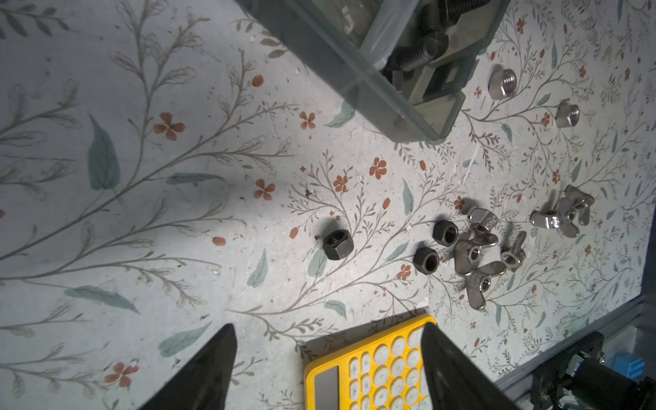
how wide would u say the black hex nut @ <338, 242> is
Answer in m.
0.02 m.
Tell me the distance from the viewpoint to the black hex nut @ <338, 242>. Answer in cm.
16 cm.
